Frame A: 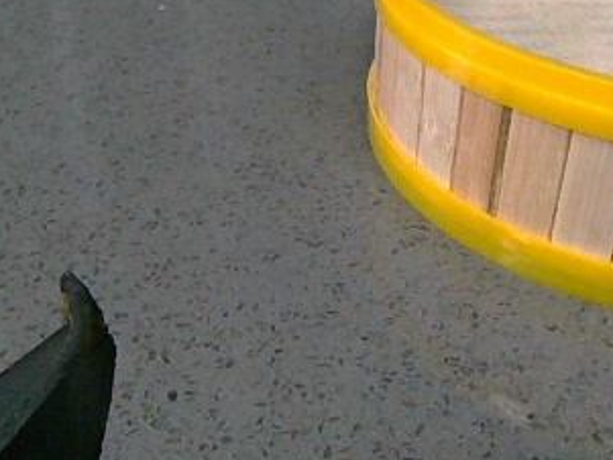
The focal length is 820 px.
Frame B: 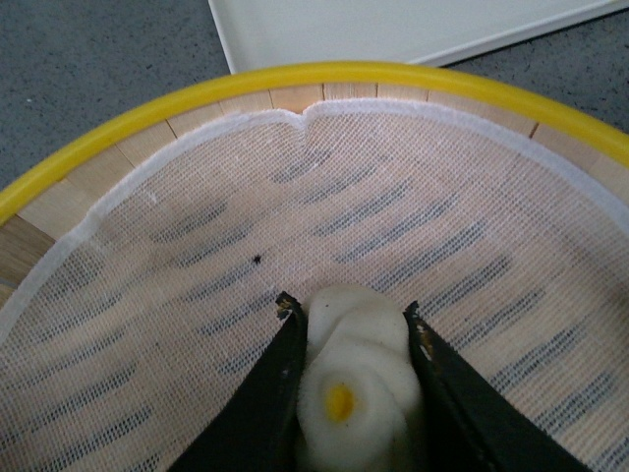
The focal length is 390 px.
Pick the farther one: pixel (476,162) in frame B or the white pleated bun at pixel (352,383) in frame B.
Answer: Pixel (476,162) in frame B
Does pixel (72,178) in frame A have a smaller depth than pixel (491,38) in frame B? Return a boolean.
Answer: False
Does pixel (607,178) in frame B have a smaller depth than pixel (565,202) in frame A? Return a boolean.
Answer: True
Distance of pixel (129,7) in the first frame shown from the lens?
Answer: Roughly 406mm
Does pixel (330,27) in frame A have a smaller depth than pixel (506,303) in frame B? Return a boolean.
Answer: False
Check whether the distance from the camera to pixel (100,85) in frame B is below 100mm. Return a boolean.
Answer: False
